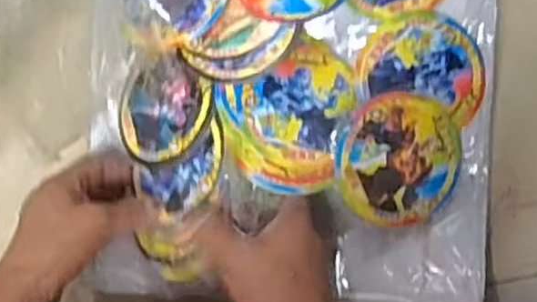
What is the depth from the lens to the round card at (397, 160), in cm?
53.4
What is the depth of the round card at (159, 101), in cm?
54.7
